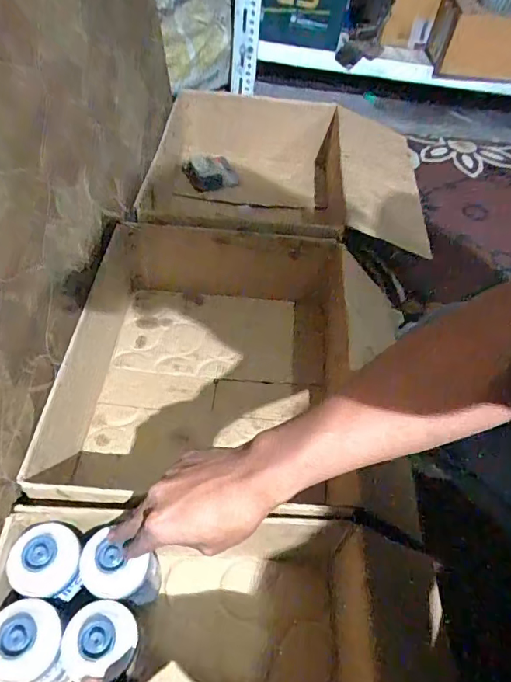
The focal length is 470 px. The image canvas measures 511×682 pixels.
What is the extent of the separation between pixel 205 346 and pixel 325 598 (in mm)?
393

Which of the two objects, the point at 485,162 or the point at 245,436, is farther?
the point at 485,162

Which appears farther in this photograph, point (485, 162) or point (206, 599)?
point (485, 162)

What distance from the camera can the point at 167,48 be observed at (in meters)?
1.071

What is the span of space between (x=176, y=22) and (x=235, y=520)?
1121mm

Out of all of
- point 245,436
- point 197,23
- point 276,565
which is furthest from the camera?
point 197,23

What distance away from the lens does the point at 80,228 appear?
0.636 metres

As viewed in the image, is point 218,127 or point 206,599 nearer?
point 206,599

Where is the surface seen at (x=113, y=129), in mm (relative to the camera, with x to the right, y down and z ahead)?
(-223, -332, 746)

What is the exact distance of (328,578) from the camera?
56.1 centimetres

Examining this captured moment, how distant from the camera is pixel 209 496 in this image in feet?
1.201

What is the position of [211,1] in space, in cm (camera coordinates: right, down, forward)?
(-9.7, -74.6, 104.5)

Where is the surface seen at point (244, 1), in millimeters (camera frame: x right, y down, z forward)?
(-24, -726, 1014)

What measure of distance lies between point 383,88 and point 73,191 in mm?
903

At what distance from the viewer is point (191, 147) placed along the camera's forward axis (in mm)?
1017

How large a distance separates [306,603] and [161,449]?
0.264 meters

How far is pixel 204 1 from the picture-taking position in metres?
1.046

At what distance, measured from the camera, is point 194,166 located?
999 mm

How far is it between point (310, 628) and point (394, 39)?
1382mm

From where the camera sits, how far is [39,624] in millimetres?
425

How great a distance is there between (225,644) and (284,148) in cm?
87.8

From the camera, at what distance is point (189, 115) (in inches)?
38.60

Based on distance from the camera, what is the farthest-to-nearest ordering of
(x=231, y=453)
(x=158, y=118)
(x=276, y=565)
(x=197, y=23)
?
1. (x=197, y=23)
2. (x=158, y=118)
3. (x=276, y=565)
4. (x=231, y=453)
